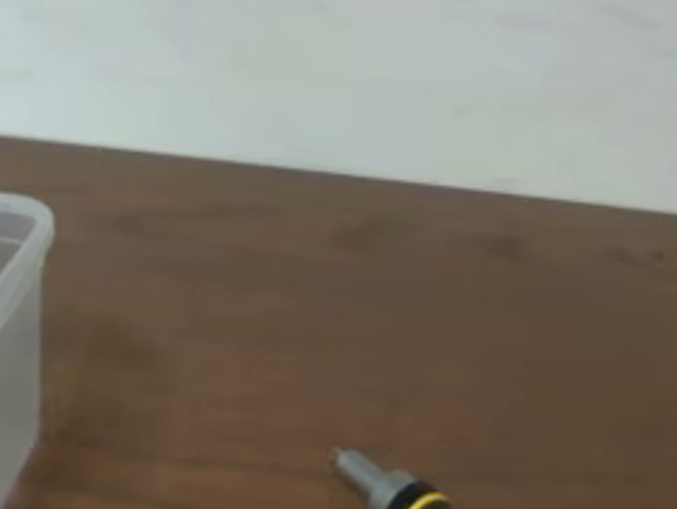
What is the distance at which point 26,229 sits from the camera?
30.3 cm

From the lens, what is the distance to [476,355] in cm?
45.1

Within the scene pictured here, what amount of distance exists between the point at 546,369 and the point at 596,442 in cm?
5.5

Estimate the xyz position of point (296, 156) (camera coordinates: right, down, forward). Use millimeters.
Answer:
(-28, -65, 619)

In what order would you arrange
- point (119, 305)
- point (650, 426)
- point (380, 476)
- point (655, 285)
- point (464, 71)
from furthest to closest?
1. point (464, 71)
2. point (655, 285)
3. point (119, 305)
4. point (650, 426)
5. point (380, 476)

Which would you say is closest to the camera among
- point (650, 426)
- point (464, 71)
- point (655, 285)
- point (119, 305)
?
point (650, 426)

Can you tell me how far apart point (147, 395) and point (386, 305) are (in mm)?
146

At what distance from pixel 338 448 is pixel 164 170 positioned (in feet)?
0.95

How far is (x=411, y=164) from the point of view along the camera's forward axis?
0.62 metres

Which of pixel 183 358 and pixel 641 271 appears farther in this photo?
pixel 641 271

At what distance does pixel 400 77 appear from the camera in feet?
1.93

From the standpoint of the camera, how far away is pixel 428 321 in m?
0.48

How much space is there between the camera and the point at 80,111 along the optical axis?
0.61m

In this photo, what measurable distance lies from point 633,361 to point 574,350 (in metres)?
0.03

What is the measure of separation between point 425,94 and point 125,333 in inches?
10.35

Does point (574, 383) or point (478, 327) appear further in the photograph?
point (478, 327)

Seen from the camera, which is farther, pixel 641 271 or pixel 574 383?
pixel 641 271

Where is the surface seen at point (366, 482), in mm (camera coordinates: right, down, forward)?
(11, 90, 354)

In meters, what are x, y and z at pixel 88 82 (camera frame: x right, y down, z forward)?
(-0.161, -0.110, 0.596)

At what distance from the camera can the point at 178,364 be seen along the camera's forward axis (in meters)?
0.42

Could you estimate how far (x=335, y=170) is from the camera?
62.4cm

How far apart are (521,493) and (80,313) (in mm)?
227

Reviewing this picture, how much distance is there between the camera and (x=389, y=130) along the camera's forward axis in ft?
1.99
